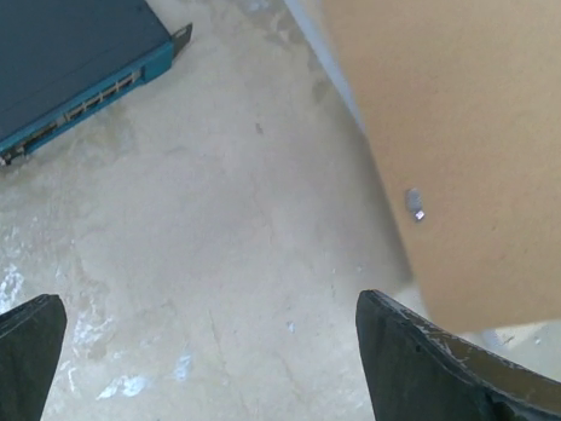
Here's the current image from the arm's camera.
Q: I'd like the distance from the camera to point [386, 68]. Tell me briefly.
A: Around 33.8 centimetres.
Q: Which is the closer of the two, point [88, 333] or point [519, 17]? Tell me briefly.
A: Point [519, 17] is in front.
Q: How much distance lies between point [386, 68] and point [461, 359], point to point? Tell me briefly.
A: About 27.2 centimetres.
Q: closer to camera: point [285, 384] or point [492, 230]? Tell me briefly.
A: Point [492, 230] sits closer.
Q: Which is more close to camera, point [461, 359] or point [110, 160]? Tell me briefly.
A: It's point [461, 359].
